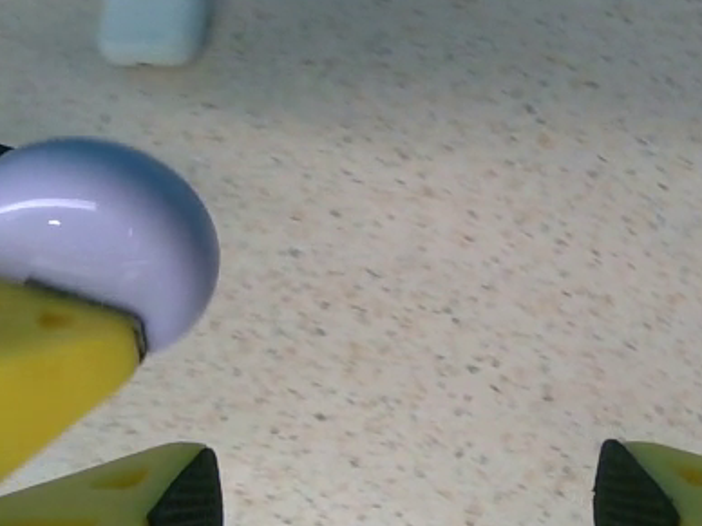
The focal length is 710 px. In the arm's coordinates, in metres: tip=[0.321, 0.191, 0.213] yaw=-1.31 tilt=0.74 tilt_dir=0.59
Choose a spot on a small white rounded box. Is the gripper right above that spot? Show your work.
Small white rounded box: at (154, 22)
Going straight down, the gripper lands at: (551, 413)
Error right in the image: about -0.182 m
Error up in the image: about 0.189 m
Image right, in the arm's axes = (cos(yaw), sin(yaw)) = (cos(-1.31), sin(-1.31)) = (0.258, -0.966)
Image up, in the arm's axes = (-sin(yaw), cos(yaw)) = (0.966, 0.258)
Move = error right * image right + error up * image up = -0.182 * (0.258, -0.966) + 0.189 * (0.966, 0.258) = (0.136, 0.225) m
New position = tip + move = (0.321, 0.191) + (0.136, 0.225) = (0.457, 0.416) m
Distance to move = sqrt(0.136^2 + 0.225^2) = 0.263 m
Lined up (within 0.02 m)? 0.263 >= 0.02, so no
